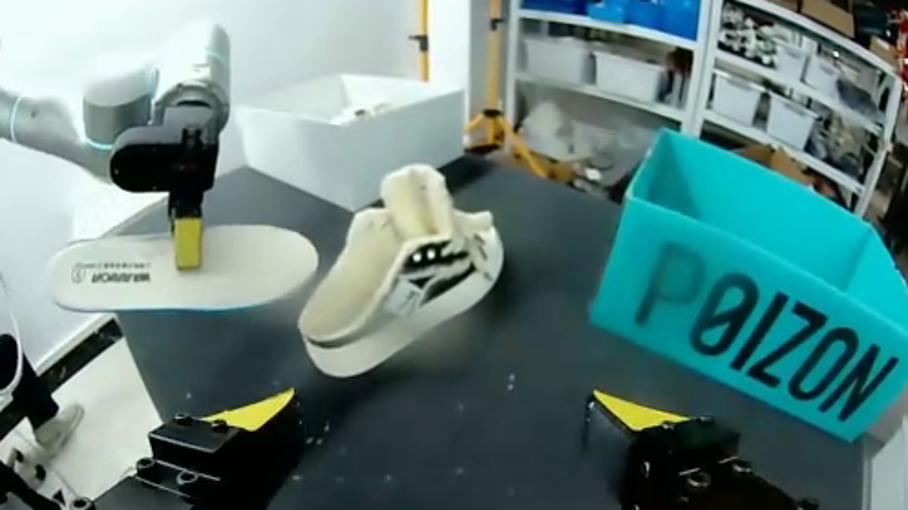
max dimension of the shoe at (419,260) ... 200 mm
depth at the shoe at (419,260) ... 352 mm
width of the shoe at (419,260) ... 126 mm
the teal shoebox at (740,275) distance from viewpoint ... 264 mm
